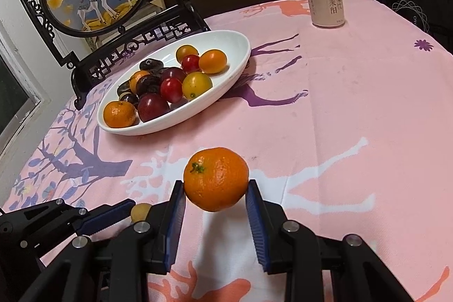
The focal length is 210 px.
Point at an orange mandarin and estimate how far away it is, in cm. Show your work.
Location: (216, 179)
Endpoints: (184, 184), (249, 175)
Size in the image = sqrt((249 - 184)**2 + (184 - 175)**2) = 66 px
Physical size ~ 3.6 cm
Distance = focal length * physical size / size in the image = 210 * 3.6 / 66 = 11.5 cm
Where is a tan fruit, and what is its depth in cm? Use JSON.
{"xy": [139, 211], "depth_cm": 15.1}
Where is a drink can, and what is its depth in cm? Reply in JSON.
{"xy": [326, 0], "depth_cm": 27.2}
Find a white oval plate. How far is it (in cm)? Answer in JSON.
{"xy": [234, 44], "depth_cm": 31.8}
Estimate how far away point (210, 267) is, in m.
0.130
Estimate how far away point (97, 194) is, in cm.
22.4
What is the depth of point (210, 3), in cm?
103.7
